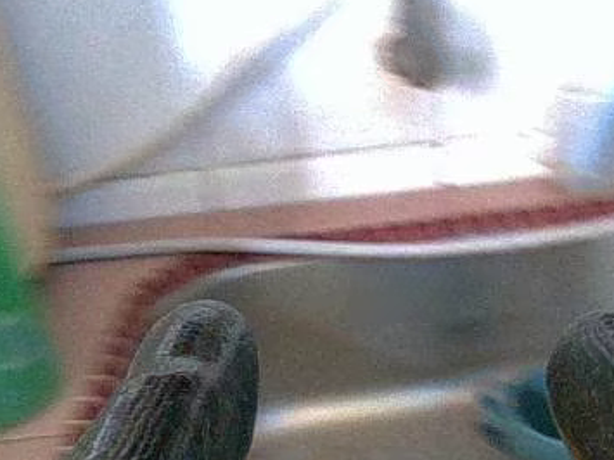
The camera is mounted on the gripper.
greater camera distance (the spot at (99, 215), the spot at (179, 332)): the spot at (99, 215)
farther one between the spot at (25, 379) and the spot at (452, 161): the spot at (452, 161)
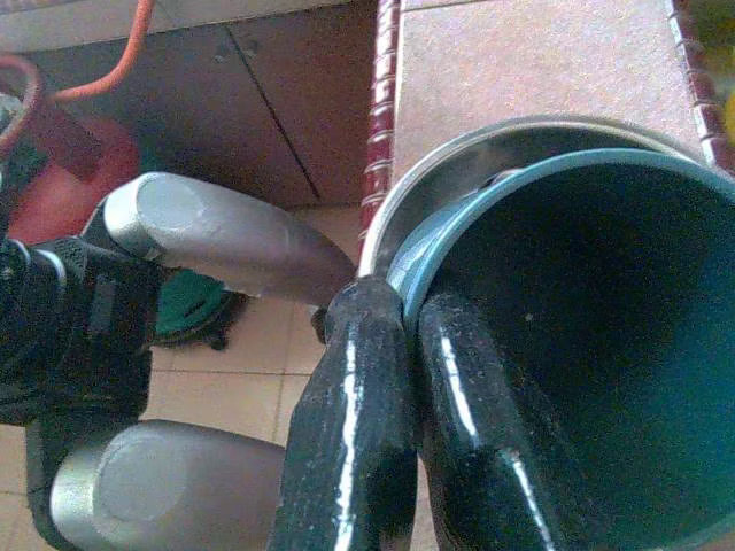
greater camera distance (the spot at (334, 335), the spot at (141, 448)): the spot at (141, 448)
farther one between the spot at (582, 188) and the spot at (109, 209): the spot at (109, 209)
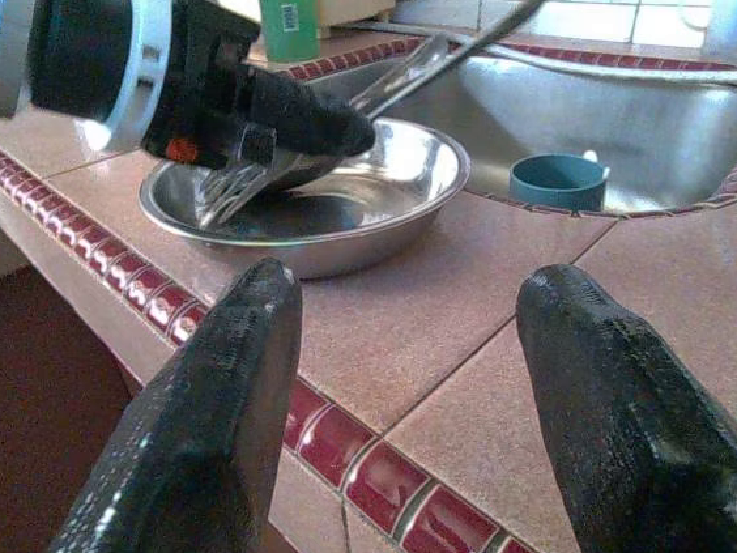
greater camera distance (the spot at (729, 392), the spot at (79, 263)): the spot at (79, 263)
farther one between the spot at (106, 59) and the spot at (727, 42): the spot at (727, 42)
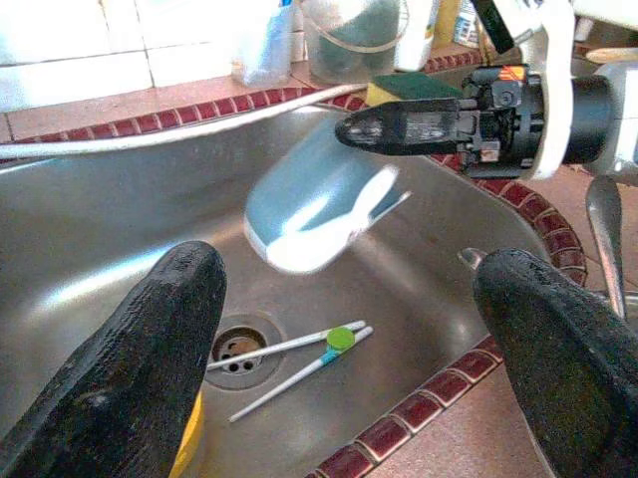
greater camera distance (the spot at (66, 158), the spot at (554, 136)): the spot at (66, 158)
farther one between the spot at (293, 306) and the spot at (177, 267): the spot at (293, 306)
